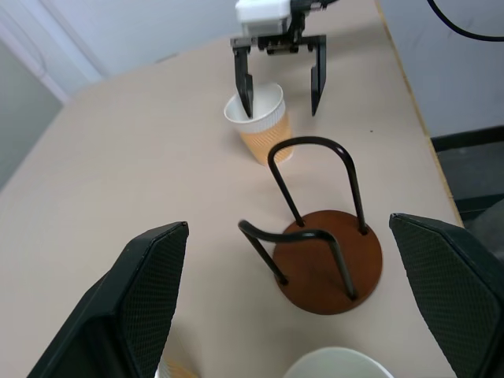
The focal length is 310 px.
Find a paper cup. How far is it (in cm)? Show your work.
Location: (268, 127)
Endpoints: (241, 136), (284, 104)
Apparent span = √((284 - 241)² + (136 - 104)²) = 54 px
Physical span ≈ 5.9 cm
Depth = focal length × physical span / apparent span = 310 × 5.9 / 54 = 33.9 cm
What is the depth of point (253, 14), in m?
0.259
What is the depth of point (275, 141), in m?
0.352
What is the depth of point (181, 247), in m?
0.097
